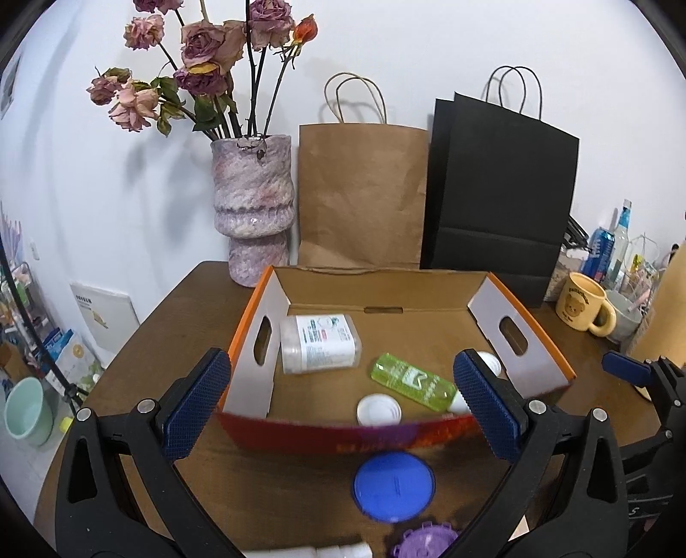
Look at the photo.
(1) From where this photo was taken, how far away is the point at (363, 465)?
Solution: 6.7 in
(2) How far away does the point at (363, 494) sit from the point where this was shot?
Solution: 5.8 in
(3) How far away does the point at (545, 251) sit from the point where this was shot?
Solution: 13.9 in
